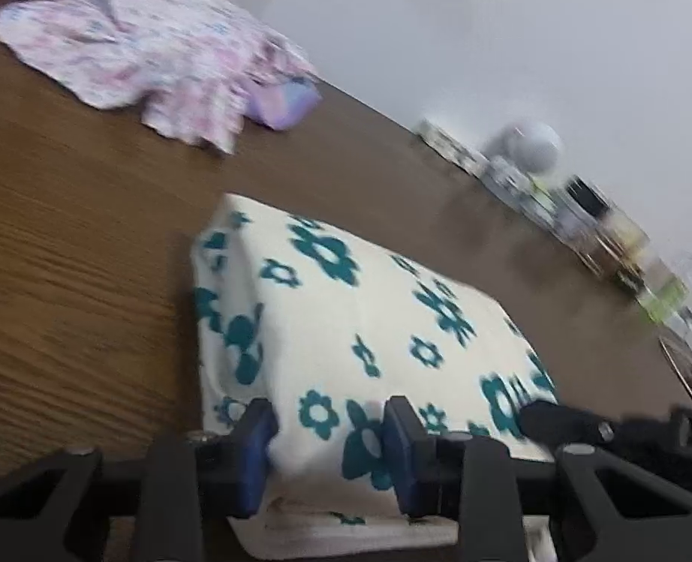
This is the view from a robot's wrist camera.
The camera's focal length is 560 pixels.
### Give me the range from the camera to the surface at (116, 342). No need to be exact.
19 centimetres

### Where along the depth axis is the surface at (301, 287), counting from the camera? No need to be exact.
18 centimetres

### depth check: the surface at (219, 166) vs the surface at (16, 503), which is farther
the surface at (219, 166)

